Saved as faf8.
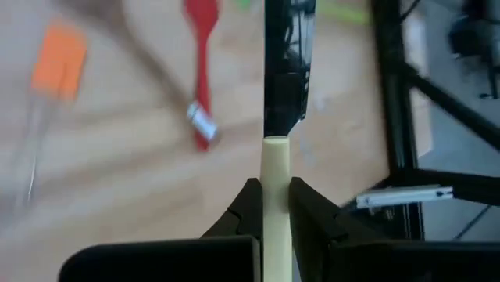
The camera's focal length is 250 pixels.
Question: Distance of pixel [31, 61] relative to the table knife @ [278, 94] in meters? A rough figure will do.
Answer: Estimated: 0.23 metres.

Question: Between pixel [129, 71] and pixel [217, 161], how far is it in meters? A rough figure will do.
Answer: I'd say 0.14 metres.

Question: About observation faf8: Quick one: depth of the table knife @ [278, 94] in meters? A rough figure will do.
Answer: It's roughly 0.10 metres from the lens.

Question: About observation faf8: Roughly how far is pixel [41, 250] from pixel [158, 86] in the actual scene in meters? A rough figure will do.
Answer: About 0.19 metres.

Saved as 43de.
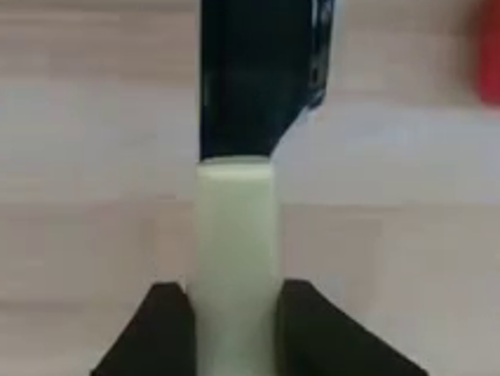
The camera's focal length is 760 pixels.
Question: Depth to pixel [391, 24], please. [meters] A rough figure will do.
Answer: 0.17 metres, roughly.

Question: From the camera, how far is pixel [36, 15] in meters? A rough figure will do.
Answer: It's roughly 0.15 metres from the lens.

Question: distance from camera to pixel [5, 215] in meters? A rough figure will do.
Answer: Close to 0.16 metres.

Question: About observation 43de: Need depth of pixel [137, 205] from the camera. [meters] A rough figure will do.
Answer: About 0.17 metres.

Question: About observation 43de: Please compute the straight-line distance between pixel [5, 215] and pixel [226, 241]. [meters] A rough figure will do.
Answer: 0.08 metres or so.

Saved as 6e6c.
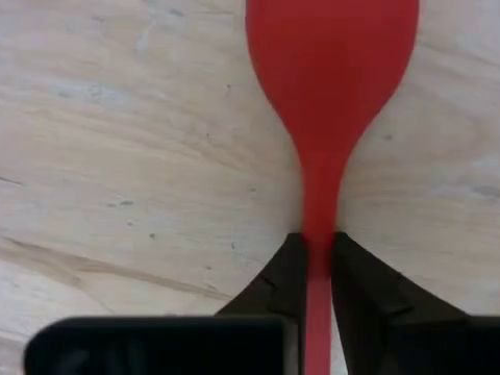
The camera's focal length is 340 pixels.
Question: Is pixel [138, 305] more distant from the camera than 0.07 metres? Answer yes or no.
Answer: Yes.

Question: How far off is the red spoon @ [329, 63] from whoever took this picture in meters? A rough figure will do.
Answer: I'd say 0.09 metres.

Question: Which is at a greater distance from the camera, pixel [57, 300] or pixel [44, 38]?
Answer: I'd go with pixel [57, 300].

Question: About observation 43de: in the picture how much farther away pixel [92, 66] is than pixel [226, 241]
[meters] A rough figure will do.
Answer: My estimate is 0.06 metres.

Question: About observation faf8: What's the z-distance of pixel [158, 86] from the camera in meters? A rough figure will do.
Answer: Estimated at 0.27 metres.

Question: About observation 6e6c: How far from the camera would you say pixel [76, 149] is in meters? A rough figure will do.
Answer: That's 0.10 metres.

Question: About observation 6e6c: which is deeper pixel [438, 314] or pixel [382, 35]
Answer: I think pixel [382, 35].

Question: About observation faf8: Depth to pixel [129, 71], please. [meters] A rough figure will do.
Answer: 0.25 metres from the camera.

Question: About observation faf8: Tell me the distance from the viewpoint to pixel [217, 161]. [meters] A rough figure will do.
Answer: Around 0.31 metres.

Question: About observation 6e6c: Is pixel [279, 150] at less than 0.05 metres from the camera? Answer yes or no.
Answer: No.

